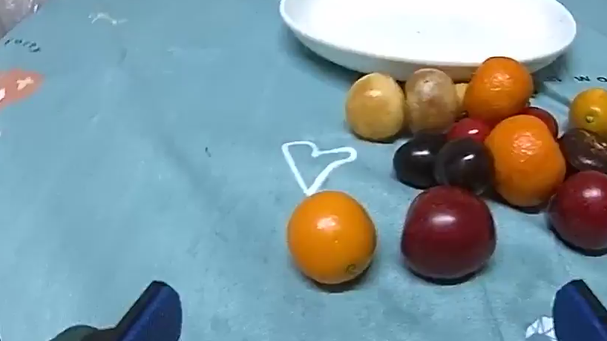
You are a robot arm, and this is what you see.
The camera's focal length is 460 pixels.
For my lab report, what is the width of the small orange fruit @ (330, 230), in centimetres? 3.5 centimetres
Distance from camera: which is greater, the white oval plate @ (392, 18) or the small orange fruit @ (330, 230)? the white oval plate
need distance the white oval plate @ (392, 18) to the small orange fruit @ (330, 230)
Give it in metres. 0.286 metres
